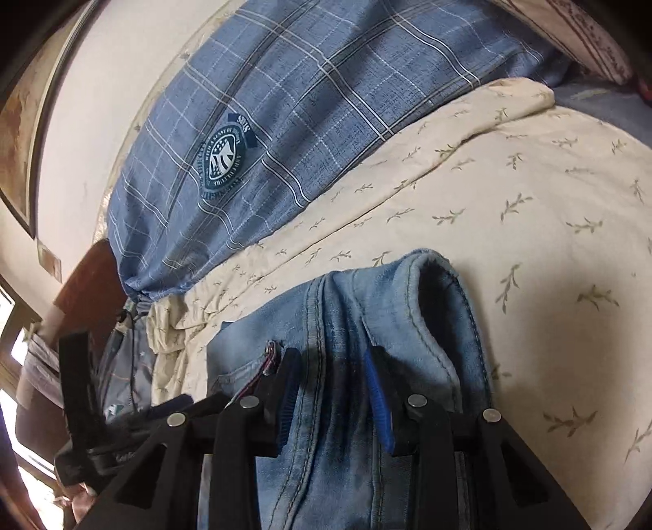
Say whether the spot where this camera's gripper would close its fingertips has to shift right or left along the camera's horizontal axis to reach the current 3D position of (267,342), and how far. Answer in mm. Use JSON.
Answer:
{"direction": "left", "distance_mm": 40}

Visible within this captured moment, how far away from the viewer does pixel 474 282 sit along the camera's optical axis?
128 mm

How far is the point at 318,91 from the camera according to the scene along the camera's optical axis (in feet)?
0.899

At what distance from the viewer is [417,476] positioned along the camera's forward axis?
0.048 metres

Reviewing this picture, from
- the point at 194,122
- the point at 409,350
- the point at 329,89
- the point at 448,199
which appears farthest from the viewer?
the point at 194,122

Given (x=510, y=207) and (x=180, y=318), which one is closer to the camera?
(x=510, y=207)

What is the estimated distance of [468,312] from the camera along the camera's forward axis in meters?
0.109

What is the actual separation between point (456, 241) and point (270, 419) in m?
0.149

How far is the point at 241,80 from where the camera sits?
29.5cm

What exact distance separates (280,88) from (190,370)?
497 millimetres

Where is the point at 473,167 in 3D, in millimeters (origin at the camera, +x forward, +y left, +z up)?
(161, -115, 97)

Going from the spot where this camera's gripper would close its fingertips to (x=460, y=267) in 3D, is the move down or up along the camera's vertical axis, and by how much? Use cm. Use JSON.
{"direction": "up", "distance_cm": 4.9}

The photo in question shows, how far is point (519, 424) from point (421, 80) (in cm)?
36.9

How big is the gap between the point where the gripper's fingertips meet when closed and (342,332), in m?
0.014

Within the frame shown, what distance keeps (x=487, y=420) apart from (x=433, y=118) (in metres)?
0.303

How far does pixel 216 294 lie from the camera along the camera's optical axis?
0.450 meters

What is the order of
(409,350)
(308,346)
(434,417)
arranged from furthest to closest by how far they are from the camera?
1. (308,346)
2. (409,350)
3. (434,417)

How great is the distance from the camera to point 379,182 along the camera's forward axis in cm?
25.2

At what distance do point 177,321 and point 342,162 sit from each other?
1.467 feet

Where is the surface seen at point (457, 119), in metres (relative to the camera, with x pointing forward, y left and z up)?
(0.192, -0.131, 0.174)

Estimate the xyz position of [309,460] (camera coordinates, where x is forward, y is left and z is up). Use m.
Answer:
(0.099, 0.010, -0.083)

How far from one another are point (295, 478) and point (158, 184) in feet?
1.916

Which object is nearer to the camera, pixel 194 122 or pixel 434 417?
pixel 434 417

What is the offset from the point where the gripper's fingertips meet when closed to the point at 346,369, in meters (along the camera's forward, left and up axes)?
(-0.008, -0.007, -0.005)

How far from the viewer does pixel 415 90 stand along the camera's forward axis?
0.239m

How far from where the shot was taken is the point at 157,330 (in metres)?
0.426

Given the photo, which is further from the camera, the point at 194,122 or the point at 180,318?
the point at 180,318
